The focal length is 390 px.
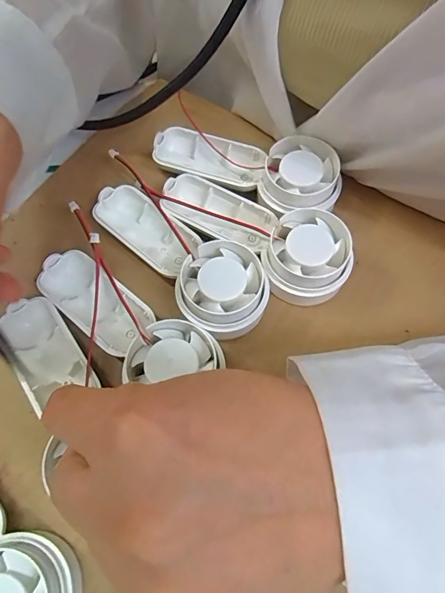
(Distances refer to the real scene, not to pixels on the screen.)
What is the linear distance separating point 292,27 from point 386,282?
13.3 cm

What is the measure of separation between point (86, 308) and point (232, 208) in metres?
0.100

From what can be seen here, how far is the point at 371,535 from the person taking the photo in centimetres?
11.4

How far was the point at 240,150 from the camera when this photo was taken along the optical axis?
23.8cm

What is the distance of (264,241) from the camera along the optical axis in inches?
8.88

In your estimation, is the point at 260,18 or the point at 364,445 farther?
the point at 260,18

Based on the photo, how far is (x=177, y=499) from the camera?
0.104 meters

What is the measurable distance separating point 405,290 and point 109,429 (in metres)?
0.173

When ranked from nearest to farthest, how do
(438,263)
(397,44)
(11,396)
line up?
1. (397,44)
2. (11,396)
3. (438,263)

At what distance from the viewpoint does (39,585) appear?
144 mm

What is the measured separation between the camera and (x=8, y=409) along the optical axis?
0.197 metres

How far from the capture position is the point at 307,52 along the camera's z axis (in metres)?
0.169

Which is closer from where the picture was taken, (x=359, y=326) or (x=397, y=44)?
(x=397, y=44)

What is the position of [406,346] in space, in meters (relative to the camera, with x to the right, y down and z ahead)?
(0.081, 0.022, 0.172)

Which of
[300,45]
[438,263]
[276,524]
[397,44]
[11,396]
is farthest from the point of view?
[438,263]

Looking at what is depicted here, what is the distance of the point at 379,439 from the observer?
0.395 feet

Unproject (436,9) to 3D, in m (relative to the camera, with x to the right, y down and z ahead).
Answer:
(0.070, -0.095, 0.129)

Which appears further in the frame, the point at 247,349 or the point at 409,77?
the point at 247,349

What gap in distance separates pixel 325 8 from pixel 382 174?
83mm

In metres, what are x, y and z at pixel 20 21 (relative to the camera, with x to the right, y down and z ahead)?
(-0.082, -0.111, 0.158)

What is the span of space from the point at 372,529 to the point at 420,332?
11.8cm

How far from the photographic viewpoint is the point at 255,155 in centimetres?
23.8

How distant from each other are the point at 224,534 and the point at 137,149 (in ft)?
0.732
